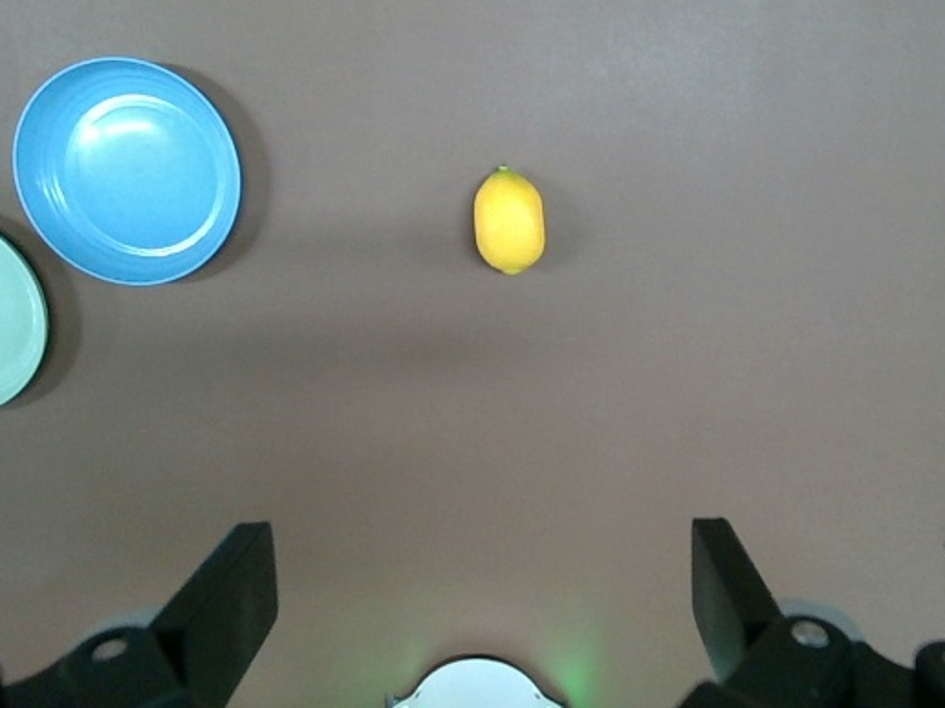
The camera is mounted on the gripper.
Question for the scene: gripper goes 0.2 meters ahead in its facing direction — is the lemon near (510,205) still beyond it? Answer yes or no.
yes
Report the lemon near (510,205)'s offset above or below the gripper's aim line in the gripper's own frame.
0.065 meters up
